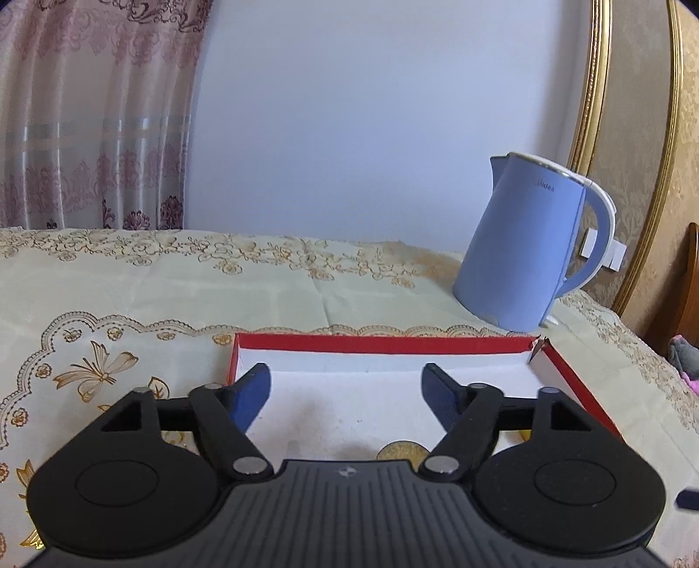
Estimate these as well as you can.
Camera distance of the floral tablecloth at <130, 297>?
Answer: around 11.5in
Report the depth value at the surface at <514, 341>.
Answer: around 12.4in
Find the distance between the surface at <133, 118> and the camera.
Answer: around 30.2in
i need the depth for the surface at <457, 396>
Answer: around 4.2in
Assess if the surface at <251, 279> is at a larger distance from the camera than the surface at <275, 453>. (Y/N)
Answer: Y
depth check: the surface at <620, 291> beyond the surface at <88, 341>? (Y/N)
Answer: Y
